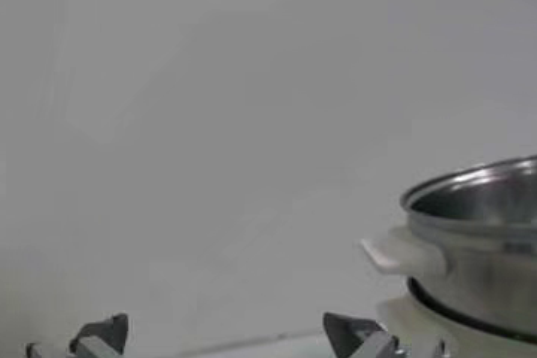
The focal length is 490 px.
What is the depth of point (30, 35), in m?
0.669
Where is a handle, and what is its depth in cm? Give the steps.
Location: (403, 255)
Endpoints: (364, 252), (442, 252)
Size in the image = 442 - 364 = 78 px
Actual size ≈ 5.7 cm
Depth = focal length × actual size / size in the image = 490 × 5.7 / 78 = 35.8 cm
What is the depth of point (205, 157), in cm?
68.1
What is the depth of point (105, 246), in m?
0.712
